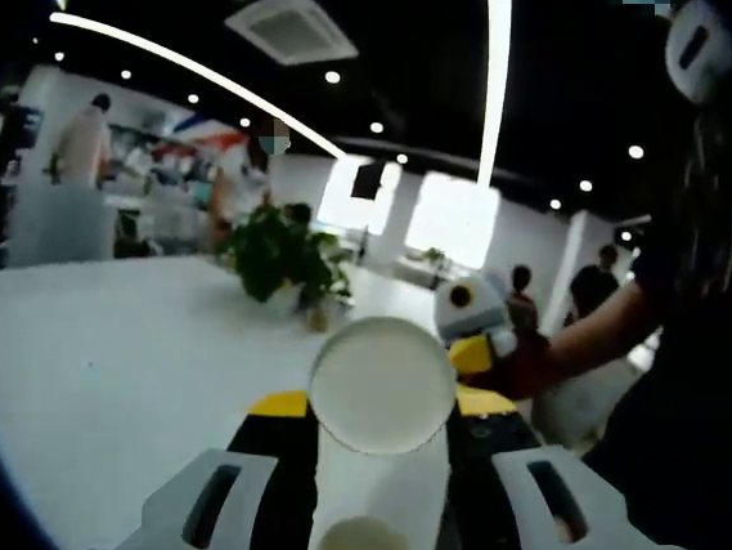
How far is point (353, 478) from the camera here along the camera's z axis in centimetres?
30.9

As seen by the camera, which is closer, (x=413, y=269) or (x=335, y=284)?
(x=335, y=284)

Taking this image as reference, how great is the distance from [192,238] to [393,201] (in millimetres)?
4112

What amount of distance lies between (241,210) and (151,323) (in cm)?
94.8

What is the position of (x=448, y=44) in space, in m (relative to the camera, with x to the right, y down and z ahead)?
(0.744, -2.156, 1.799)

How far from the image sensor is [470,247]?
5116mm

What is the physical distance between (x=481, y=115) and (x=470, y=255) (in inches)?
112.09

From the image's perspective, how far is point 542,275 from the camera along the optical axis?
473.1cm

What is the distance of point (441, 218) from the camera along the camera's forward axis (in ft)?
17.209

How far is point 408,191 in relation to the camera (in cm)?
541.0

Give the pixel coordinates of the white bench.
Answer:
(103, 370)

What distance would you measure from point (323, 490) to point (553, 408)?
1121 mm

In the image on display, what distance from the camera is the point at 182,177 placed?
387.8cm

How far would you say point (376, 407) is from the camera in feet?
0.282

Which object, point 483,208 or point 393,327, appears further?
point 483,208

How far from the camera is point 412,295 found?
1.631 m

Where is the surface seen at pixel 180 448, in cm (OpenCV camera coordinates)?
(-25.2, 23.2, 24.9)

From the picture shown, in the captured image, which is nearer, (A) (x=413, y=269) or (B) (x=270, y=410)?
(B) (x=270, y=410)
